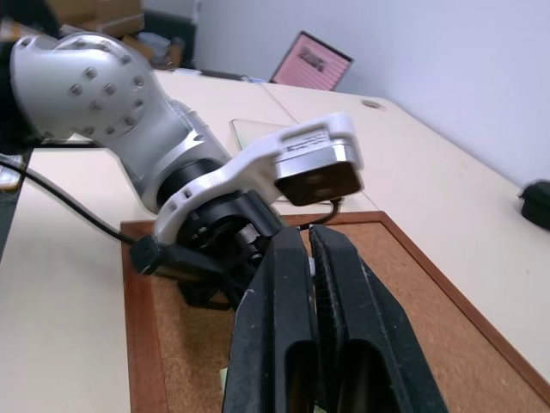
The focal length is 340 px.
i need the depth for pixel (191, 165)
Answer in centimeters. approximately 19.8 cm
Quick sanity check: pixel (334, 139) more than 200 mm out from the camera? no
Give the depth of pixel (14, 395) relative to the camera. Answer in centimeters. approximately 17.0 cm
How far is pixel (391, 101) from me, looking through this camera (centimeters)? approximately 90.0 cm
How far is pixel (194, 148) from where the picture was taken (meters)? approximately 0.201 m
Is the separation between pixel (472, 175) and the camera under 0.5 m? no
